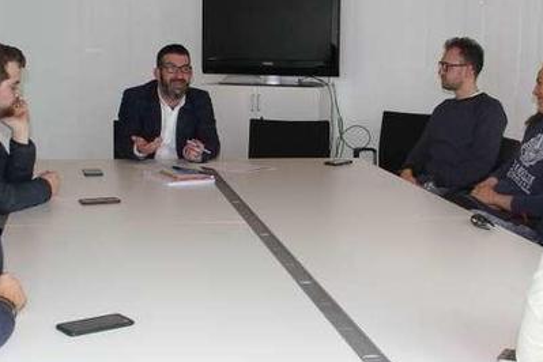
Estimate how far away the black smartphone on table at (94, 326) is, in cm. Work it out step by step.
Edge pixels: (58, 331), (131, 318)
Real size ≈ 16.3 cm
Size in the image = √((131 − 58)² + (331 − 318)²) = 74 px
Focal length ≈ 950 px
Distance = focal length × real size ÷ size in the image = 950 × 16.3 ÷ 74 = 209.3 cm
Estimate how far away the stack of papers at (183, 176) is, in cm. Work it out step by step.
Edge pixels: (162, 176), (214, 177)
Real size ≈ 23.7 cm
Size in the image = √((214 − 162)² + (177 − 176)²) = 52 px
Distance = focal length × real size ÷ size in the image = 950 × 23.7 ÷ 52 = 433.0 cm
